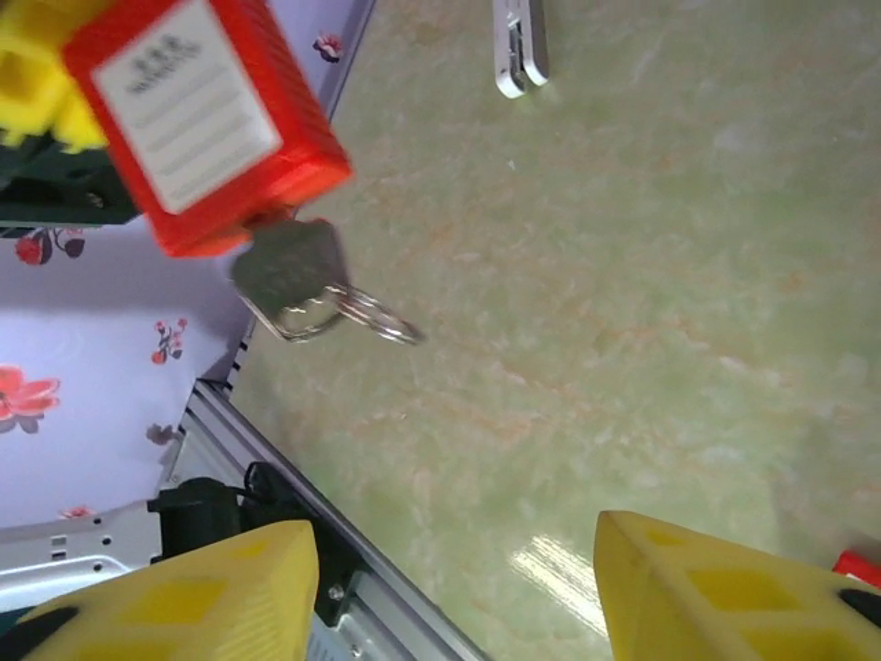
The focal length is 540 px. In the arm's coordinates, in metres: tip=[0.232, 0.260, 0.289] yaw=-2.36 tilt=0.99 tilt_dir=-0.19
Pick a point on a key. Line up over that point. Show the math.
Key: pixel (287, 280)
Going straight down, the gripper lands at: (785, 513)
Error right in the picture ≈ -0.024 m
Error up in the picture ≈ 0.050 m
Picture right, in the arm's axes = (cos(yaw), sin(yaw)) = (cos(-2.36), sin(-2.36)) = (-0.710, -0.704)
Picture up, in the arm's axes = (-sin(yaw), cos(yaw)) = (0.704, -0.710)
Move = error right · picture right + error up · picture up = -0.024 · (-0.710, -0.704) + 0.050 · (0.704, -0.710) = (0.052, -0.019) m
New position = tip + move = (0.232, 0.260) + (0.052, -0.019) = (0.284, 0.241) m
Distance to move = √(0.052² + (-0.019)²) = 0.055 m
Lined up before the move (within 0.02 m)? 0.055 ≥ 0.02, so no
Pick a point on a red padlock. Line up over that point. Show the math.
Red padlock: pixel (207, 117)
Going straight down, the gripper lands at: (785, 513)
Error right in the picture ≈ -0.019 m
Error up in the picture ≈ 0.074 m
Picture right, in the arm's axes = (cos(yaw), sin(yaw)) = (cos(-2.36), sin(-2.36)) = (-0.710, -0.704)
Picture up, in the arm's axes = (-sin(yaw), cos(yaw)) = (0.704, -0.710)
Move = error right · picture right + error up · picture up = -0.019 · (-0.710, -0.704) + 0.074 · (0.704, -0.710) = (0.066, -0.039) m
New position = tip + move = (0.232, 0.260) + (0.066, -0.039) = (0.298, 0.221) m
Distance to move = √(0.066² + (-0.039)²) = 0.077 m
Lined up before the move (within 0.02 m)? 0.077 ≥ 0.02, so no
